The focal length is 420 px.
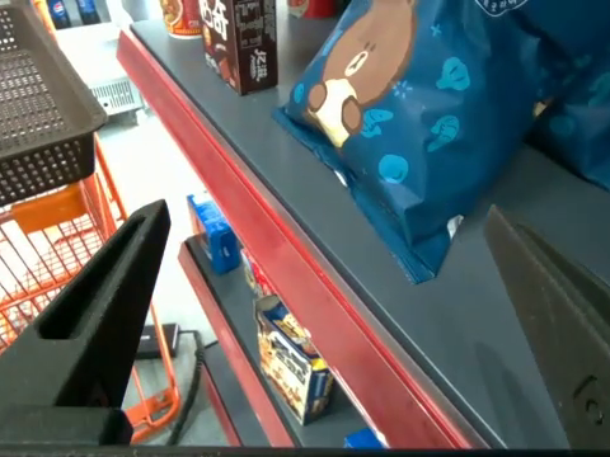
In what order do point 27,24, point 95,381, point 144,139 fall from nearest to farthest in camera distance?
point 95,381 → point 27,24 → point 144,139

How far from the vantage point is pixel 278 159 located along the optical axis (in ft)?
1.094

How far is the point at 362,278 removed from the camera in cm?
25.2

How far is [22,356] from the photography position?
2.82 inches

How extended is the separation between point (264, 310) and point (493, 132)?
36.4 cm

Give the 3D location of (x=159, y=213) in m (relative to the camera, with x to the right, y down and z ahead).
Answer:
(-0.040, -0.004, 0.114)

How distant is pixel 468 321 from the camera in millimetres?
231

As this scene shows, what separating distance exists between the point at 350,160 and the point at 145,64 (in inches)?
12.91

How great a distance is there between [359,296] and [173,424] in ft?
2.802

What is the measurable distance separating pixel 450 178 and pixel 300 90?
5.36 inches

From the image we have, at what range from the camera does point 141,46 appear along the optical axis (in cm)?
50.9

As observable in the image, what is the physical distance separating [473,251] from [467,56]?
0.117m

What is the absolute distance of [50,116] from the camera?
0.606 meters

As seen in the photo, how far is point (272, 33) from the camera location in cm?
39.2

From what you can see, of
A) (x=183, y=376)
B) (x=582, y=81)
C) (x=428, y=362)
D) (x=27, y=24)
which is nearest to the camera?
(x=428, y=362)

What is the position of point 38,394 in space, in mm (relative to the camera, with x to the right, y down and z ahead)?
(-42, 26, 65)

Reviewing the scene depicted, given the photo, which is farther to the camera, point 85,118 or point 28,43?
point 28,43

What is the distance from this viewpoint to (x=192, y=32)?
51.3cm

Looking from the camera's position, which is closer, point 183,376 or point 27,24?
point 27,24

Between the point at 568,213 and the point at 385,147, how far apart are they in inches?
5.73

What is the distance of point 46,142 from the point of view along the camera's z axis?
44.3 cm

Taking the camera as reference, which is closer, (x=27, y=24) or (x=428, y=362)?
(x=428, y=362)

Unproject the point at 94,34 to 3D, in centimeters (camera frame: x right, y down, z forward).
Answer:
(-80.5, -74.4, 158.2)
